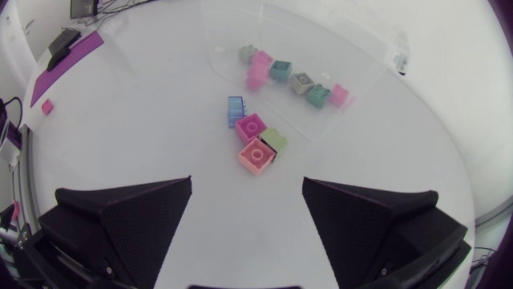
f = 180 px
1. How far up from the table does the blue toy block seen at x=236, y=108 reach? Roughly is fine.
31 millimeters
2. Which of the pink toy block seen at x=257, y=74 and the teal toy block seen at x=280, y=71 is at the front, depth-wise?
the teal toy block
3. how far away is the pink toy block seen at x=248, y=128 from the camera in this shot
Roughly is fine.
236 millimeters
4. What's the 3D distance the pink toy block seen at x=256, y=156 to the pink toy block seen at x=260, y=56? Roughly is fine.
122 millimeters
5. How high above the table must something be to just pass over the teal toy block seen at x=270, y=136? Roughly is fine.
30 millimeters
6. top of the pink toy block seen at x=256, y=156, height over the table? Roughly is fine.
24 millimeters
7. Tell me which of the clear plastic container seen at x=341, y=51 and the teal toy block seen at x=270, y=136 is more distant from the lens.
the teal toy block
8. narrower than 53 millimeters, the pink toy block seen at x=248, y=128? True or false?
true
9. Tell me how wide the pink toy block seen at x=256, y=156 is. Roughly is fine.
36 millimeters
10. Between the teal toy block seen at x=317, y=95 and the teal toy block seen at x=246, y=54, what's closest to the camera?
the teal toy block seen at x=317, y=95
